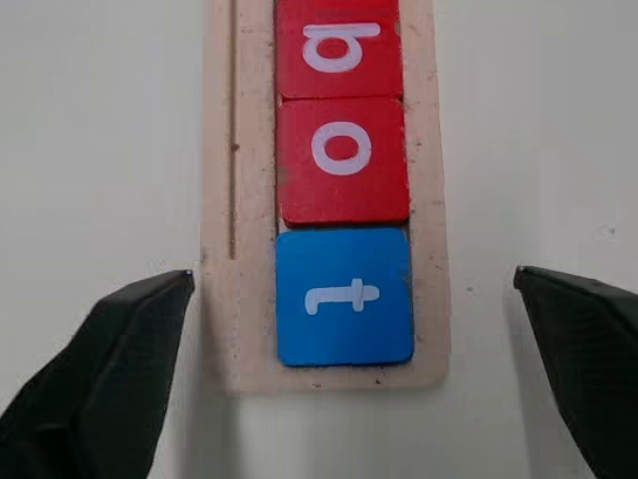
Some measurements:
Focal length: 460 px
How far is the spot at [566, 395] from where the picture was taken?
Answer: 0.085 m.
How far is the spot at [556, 213] from where the picture was taken?
Answer: 0.118 m.
How far is the spot at [636, 378] from where the picture was taken?
Answer: 0.067 m.
How far is the spot at [439, 344] from where the picture was taken?
Answer: 0.112 m.
